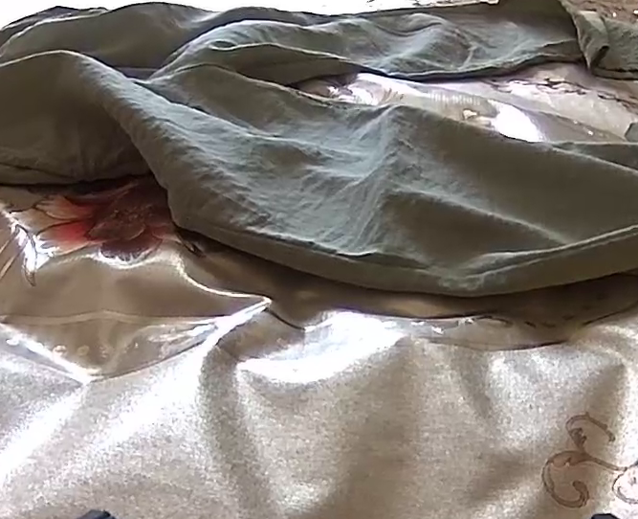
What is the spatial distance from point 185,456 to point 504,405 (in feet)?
0.36

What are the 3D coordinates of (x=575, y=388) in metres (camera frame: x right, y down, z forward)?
(0.092, 0.045, 0.242)

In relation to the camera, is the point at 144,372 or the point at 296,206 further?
the point at 296,206

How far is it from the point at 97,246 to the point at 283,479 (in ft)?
0.52

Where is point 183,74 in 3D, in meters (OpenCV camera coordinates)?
(-0.090, -0.124, 0.458)

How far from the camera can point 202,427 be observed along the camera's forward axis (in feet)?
0.70

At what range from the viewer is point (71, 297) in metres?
0.29

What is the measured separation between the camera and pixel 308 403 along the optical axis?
0.23m

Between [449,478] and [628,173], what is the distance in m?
0.20

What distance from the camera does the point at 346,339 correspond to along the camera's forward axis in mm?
268

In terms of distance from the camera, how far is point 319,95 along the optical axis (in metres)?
0.49

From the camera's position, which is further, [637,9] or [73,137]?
[637,9]

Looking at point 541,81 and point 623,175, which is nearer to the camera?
point 623,175

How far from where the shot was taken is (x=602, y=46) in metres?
0.59

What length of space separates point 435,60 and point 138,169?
31.9 centimetres

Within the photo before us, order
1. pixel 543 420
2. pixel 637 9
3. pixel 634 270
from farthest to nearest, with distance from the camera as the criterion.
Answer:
1. pixel 637 9
2. pixel 634 270
3. pixel 543 420

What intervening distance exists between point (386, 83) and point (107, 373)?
1.089 feet

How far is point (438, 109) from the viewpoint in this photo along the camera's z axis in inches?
18.33

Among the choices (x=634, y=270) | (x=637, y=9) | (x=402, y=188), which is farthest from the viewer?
(x=637, y=9)

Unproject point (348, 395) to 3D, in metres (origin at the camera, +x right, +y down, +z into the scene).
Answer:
(0.010, 0.046, 0.237)

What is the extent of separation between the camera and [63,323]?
10.95 inches

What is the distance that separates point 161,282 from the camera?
291mm

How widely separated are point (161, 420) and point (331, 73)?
366 mm
